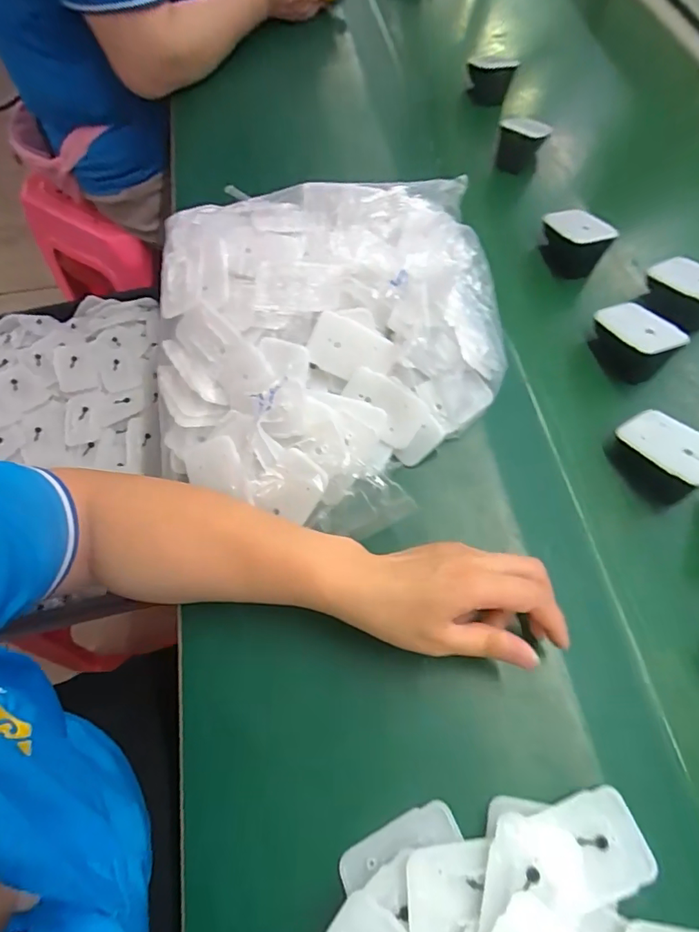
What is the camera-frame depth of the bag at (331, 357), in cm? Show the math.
Edge pixels: (333, 183), (333, 534)
Actual size parallel to the image plane ≈ 28.0 cm
Apparent size = 534 − 183 = 351 px
Focal length ≈ 490 px
Distance = focal length × actual size / apparent size = 490 × 28.0 / 351 = 39.1 cm
